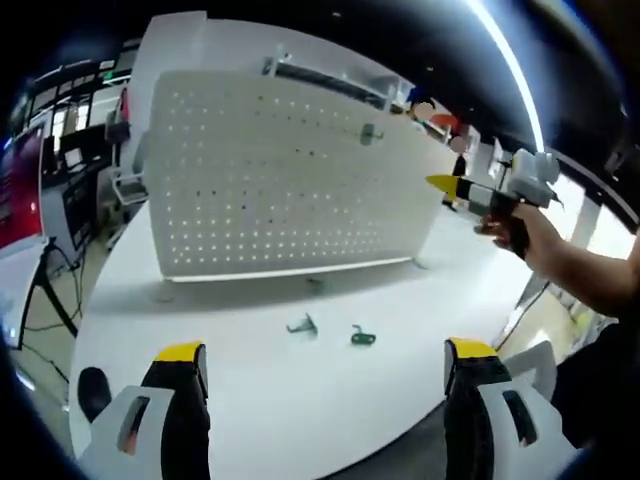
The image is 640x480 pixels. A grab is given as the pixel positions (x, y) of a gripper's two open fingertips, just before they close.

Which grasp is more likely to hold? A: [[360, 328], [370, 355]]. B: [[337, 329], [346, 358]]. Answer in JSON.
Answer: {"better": "A", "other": "misses"}

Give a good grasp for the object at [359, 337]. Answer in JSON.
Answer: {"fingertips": [[341, 340], [381, 342]]}

